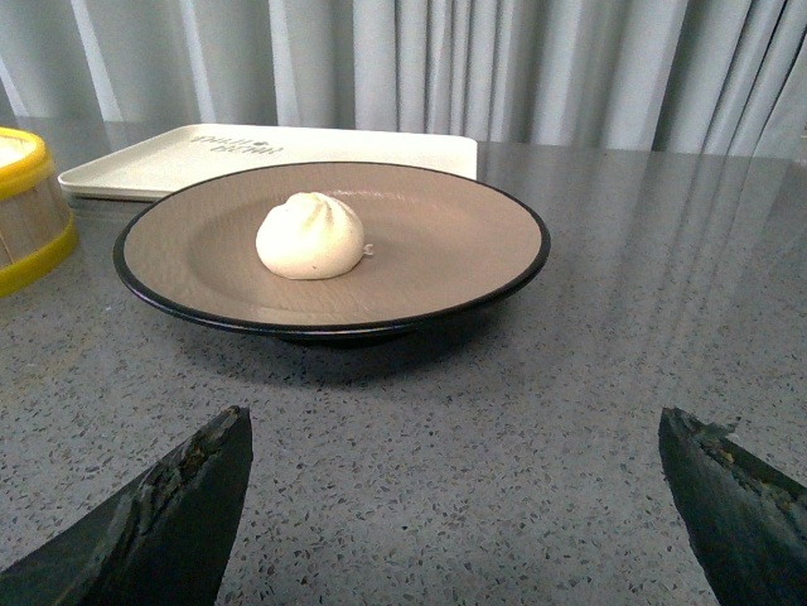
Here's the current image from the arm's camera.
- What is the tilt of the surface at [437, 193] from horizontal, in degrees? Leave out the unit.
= 30
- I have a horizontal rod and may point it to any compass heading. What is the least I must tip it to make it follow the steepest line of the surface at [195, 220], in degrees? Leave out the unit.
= 30
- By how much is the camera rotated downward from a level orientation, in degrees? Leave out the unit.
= 30
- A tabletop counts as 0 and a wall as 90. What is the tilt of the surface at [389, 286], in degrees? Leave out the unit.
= 2
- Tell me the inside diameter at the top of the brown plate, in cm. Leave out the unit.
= 20
